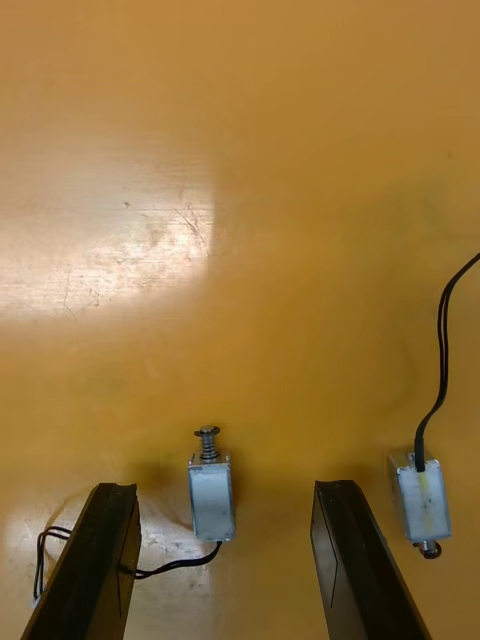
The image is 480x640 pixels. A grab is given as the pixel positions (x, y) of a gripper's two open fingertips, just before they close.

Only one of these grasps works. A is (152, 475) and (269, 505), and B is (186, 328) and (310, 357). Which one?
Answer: A

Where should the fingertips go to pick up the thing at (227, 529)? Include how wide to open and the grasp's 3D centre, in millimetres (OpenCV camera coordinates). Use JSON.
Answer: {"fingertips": [[151, 475], [272, 473]], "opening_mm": 34, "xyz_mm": [-5, 46, 109]}

